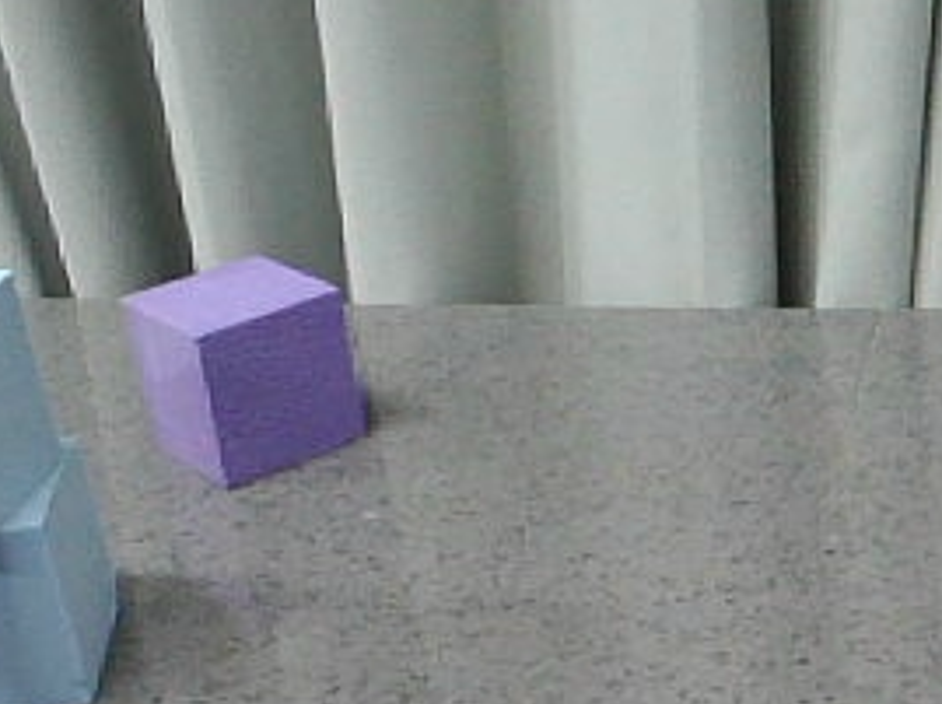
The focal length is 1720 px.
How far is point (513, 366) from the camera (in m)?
0.701
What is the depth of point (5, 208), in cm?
82.0
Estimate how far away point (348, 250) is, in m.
0.789
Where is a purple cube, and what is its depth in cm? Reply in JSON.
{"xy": [253, 387], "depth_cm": 61.4}
